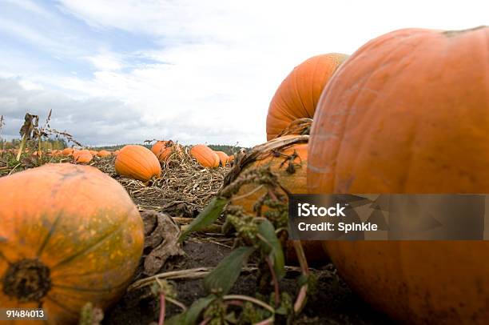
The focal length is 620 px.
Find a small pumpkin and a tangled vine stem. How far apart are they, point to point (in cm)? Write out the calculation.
Small pumpkin: pixel (287, 174), depth ~ 136.0 cm
Tangled vine stem: pixel (304, 272), depth ~ 102.6 cm
Gap across the image ~ 15.5 cm
Depth gap = 136.0 - 102.6 = 33.4 cm
Straight-line distance = sqrt(gap across the image**2 + depth gap**2) = sqrt(15.5**2 + 33.4**2) = 36.8 cm
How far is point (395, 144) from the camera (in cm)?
98.6
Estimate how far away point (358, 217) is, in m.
1.025
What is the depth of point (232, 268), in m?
1.009
